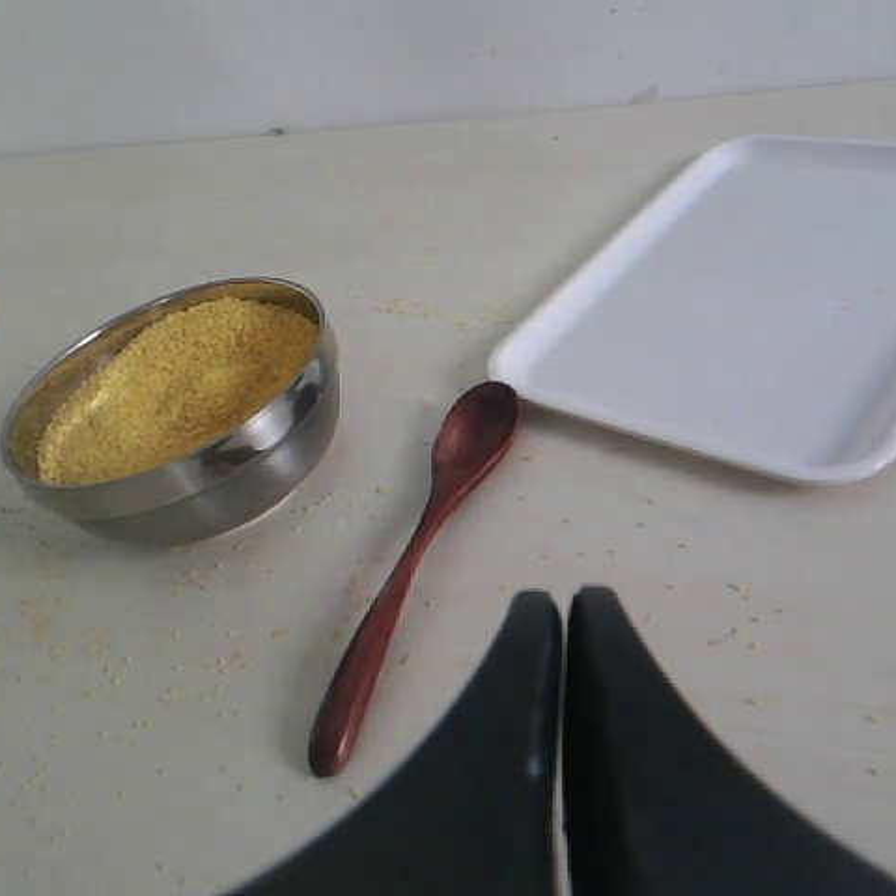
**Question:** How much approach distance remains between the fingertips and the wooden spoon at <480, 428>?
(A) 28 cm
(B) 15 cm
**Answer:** (A)

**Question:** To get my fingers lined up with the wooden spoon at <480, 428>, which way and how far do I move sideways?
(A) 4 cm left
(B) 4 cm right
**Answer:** (A)

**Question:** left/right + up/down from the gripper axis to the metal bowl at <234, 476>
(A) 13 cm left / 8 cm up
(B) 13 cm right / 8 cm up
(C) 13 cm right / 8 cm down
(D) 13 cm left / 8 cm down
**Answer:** (D)

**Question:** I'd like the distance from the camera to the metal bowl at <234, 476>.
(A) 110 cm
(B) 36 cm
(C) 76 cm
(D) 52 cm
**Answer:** (B)

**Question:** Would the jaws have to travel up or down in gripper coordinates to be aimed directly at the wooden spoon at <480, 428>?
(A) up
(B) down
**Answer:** (B)

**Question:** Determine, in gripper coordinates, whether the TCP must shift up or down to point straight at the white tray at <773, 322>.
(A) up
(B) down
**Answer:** (B)

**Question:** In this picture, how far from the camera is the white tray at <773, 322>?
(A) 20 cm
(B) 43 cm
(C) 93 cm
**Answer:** (B)

